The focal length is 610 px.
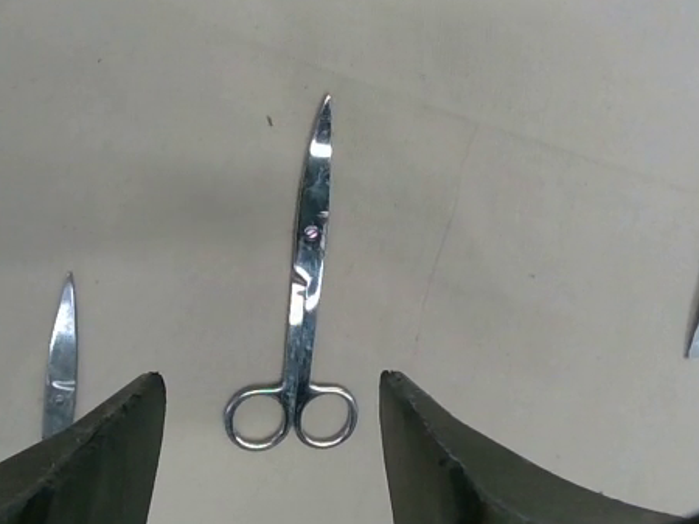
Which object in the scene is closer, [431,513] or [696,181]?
[431,513]

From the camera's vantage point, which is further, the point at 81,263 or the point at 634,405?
the point at 634,405

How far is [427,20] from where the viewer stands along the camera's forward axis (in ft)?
0.663

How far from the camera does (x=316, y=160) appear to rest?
0.207 meters

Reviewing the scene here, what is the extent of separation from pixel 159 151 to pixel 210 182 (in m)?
0.019

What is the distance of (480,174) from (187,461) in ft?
0.510

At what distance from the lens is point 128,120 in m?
0.189

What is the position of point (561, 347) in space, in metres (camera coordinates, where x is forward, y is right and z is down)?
(0.256, 0.087, 0.036)

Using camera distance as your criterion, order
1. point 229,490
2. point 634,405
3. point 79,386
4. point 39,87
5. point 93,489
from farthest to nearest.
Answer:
point 634,405 > point 229,490 > point 79,386 > point 39,87 > point 93,489

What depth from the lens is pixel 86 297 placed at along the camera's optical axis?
7.96 inches

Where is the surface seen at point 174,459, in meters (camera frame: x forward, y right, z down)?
(0.229, -0.068, 0.077)

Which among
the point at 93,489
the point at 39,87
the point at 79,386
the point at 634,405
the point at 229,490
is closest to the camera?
the point at 93,489

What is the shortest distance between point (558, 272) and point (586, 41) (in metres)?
0.085

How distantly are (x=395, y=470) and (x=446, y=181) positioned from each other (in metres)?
0.122

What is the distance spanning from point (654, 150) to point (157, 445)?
20.8 centimetres

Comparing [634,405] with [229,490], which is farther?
[634,405]

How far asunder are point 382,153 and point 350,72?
2.9 centimetres

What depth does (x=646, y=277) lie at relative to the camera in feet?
0.838

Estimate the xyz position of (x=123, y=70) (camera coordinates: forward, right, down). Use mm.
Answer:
(184, -70, -59)

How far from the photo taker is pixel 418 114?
0.211m

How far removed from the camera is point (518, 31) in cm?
21.1

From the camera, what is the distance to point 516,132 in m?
0.222

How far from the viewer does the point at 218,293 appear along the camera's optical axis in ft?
0.700
